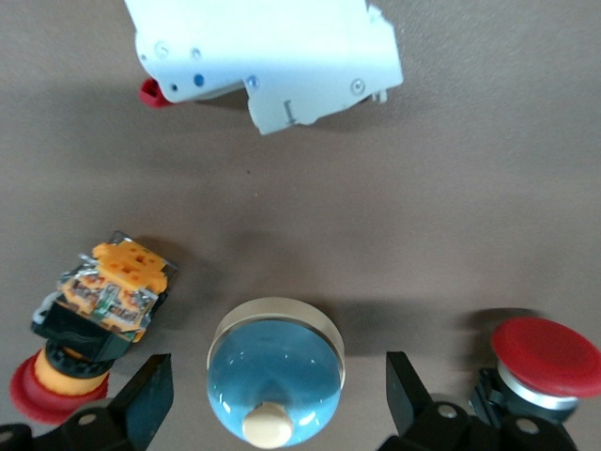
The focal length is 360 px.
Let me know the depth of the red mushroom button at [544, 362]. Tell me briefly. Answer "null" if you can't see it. The red mushroom button at [544, 362] sits about 133 millimeters away.
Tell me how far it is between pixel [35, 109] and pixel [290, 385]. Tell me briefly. Straight line: 146 millimeters.
